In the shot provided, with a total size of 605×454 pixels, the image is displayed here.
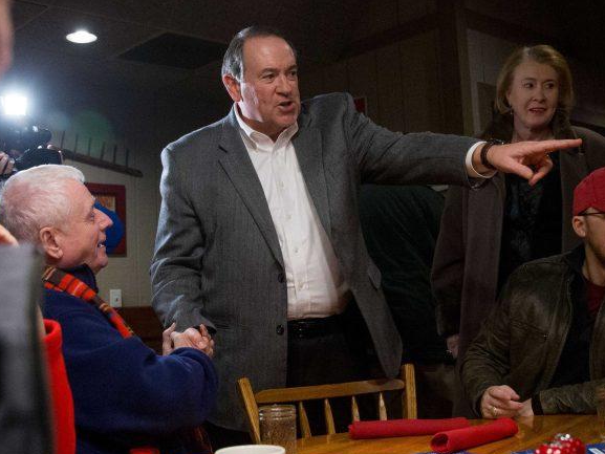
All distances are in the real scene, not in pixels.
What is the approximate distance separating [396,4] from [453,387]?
2542 millimetres

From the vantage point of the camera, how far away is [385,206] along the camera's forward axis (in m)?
3.80

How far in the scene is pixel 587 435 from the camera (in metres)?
1.75

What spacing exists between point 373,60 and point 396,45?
0.68 ft

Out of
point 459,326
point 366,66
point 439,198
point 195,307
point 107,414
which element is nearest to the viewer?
point 107,414

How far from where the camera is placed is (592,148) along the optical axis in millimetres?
3026

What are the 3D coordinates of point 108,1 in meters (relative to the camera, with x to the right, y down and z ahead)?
(-1.14, -1.33, 4.55)

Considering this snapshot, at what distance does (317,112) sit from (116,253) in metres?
3.58

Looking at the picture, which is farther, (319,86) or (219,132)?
(319,86)

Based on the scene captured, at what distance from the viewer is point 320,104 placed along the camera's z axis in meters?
2.74

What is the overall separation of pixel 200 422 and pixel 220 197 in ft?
2.99

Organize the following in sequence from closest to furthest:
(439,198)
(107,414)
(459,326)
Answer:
(107,414) → (459,326) → (439,198)

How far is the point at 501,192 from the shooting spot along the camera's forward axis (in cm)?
295

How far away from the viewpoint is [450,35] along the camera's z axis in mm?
4707

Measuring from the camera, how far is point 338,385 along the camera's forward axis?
213 centimetres

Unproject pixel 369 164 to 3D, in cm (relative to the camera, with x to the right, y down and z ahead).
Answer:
(23, -22, 267)

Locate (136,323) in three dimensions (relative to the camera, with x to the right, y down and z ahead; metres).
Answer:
(-1.17, 0.68, 5.54)

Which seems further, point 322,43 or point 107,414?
point 322,43

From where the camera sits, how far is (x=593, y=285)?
8.19ft

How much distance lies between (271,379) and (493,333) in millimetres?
743

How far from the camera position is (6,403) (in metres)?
0.53

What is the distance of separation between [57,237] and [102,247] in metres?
0.18

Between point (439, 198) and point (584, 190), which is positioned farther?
point (439, 198)
